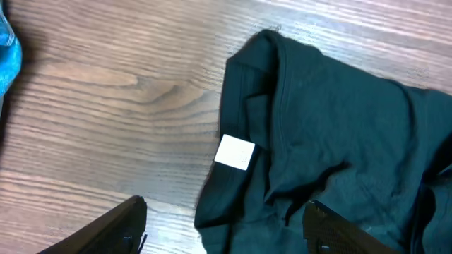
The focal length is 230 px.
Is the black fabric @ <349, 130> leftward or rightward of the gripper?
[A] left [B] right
[B] right
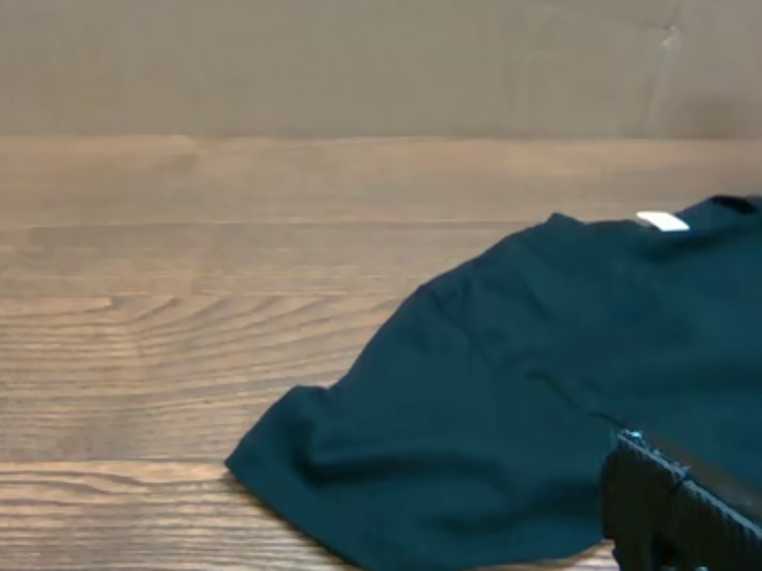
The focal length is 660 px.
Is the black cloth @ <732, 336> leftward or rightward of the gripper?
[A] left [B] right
[B] right
